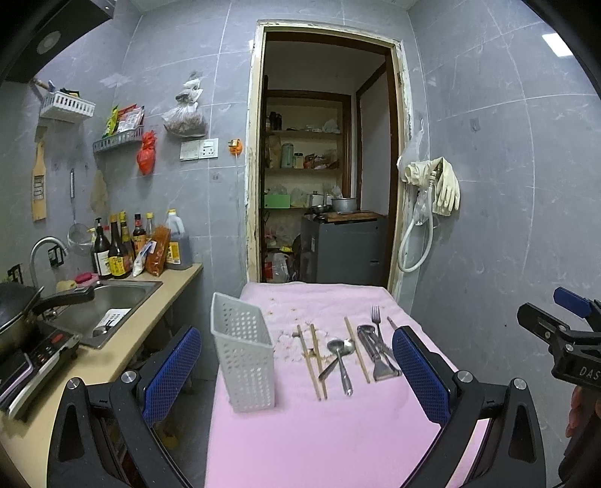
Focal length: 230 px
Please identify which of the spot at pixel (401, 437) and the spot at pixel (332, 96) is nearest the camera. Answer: the spot at pixel (401, 437)
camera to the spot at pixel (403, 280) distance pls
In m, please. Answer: 1.099 metres
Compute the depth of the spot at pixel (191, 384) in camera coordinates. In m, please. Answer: 1.112 metres
